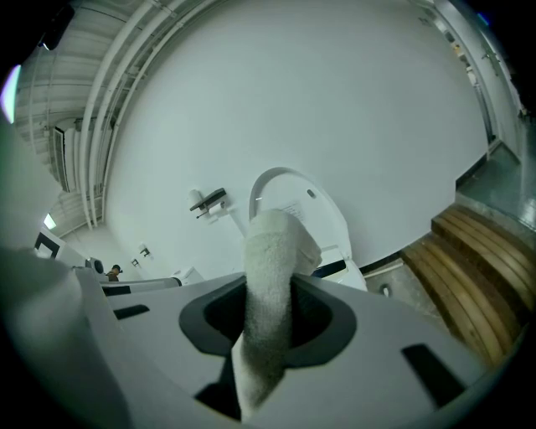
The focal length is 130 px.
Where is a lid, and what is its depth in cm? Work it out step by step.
Location: (281, 188)
Endpoints: (254, 182), (349, 242)
Apparent size = √((349 − 254)² + (242 − 182)²) = 112 px
Physical size ≈ 51.6 cm
Depth = focal length × physical size ÷ apparent size = 130 × 51.6 ÷ 112 = 59.9 cm
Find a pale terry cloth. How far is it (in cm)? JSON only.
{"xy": [280, 248], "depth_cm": 9.2}
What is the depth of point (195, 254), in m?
1.133
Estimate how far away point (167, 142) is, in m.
0.774
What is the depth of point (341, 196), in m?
0.683
